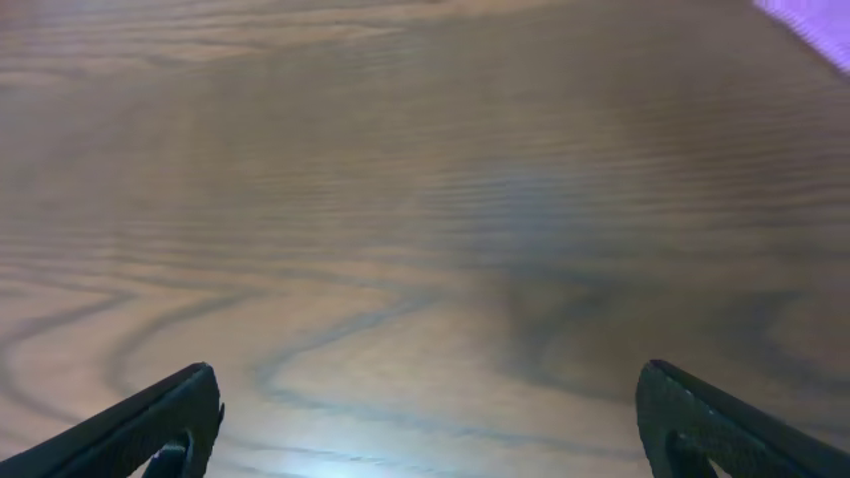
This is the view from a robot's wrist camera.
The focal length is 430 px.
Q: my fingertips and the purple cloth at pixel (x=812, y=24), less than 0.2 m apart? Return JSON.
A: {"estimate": false}
